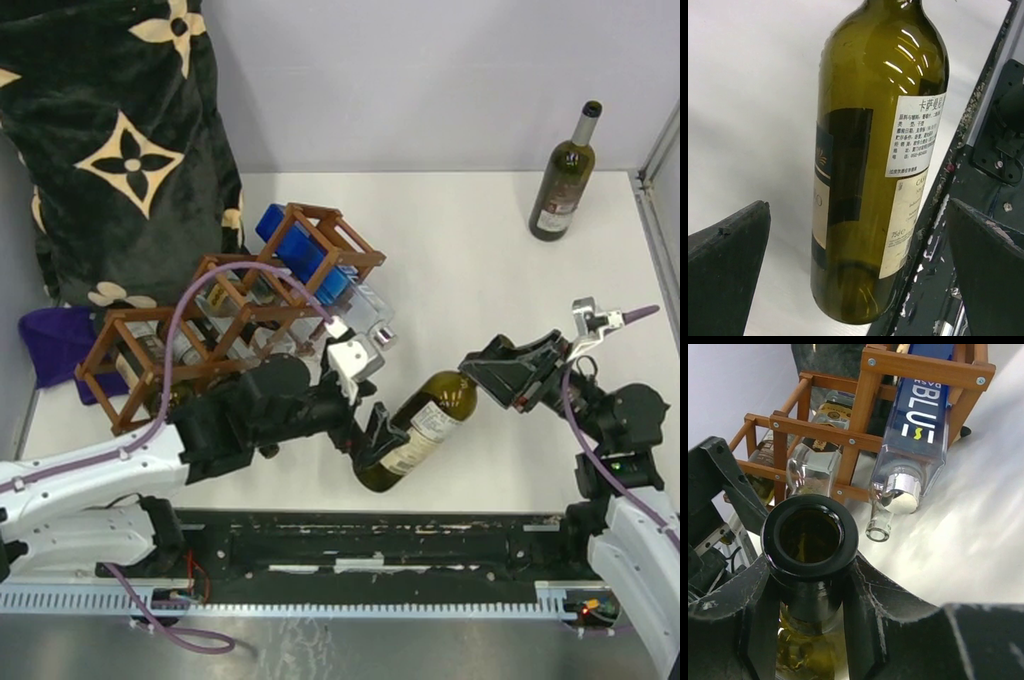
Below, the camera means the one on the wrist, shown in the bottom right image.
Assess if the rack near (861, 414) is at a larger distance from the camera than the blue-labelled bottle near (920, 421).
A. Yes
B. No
A.
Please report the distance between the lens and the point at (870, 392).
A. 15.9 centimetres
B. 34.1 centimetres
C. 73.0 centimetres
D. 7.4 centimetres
B.
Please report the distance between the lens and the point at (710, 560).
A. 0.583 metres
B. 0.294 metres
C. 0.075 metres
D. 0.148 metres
B.
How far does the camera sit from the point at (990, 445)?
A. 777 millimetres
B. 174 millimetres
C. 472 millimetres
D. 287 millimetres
C.
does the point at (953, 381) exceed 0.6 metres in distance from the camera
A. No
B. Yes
A.
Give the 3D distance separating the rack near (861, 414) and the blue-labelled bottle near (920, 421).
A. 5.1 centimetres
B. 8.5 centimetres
B.
